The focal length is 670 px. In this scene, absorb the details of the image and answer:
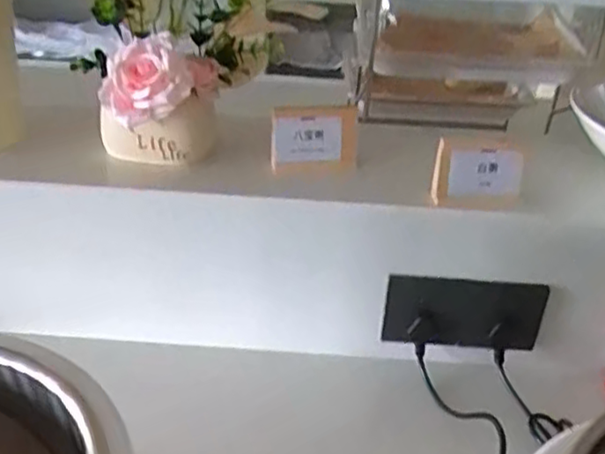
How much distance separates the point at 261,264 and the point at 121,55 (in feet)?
0.884

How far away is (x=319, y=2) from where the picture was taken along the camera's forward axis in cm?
79.1

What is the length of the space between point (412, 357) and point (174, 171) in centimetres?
34.0

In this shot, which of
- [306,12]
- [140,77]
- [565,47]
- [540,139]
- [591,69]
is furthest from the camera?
[540,139]

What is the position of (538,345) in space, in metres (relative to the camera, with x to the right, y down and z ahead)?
(0.267, 0.133, 0.754)

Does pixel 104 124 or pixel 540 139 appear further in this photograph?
pixel 540 139

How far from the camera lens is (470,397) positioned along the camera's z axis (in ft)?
2.551

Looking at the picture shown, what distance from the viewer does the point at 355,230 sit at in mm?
729

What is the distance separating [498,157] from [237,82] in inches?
11.22

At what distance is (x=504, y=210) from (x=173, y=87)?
35.6cm

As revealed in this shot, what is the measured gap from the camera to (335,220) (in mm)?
718

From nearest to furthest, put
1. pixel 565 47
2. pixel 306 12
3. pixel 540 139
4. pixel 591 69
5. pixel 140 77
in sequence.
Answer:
pixel 140 77 → pixel 306 12 → pixel 591 69 → pixel 565 47 → pixel 540 139

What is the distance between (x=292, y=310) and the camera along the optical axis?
2.628 feet

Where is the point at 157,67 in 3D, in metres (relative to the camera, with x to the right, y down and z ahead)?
(-0.142, -0.156, 0.660)

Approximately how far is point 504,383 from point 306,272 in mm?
262

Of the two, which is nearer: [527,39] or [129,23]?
[129,23]

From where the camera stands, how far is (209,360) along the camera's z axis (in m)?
0.823

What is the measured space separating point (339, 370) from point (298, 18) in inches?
16.54

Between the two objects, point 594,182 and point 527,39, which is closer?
point 594,182

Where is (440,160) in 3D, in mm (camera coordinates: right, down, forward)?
(137, -65, 665)

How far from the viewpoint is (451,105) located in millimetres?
1145

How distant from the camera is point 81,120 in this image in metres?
0.740

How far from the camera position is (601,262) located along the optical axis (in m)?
0.727
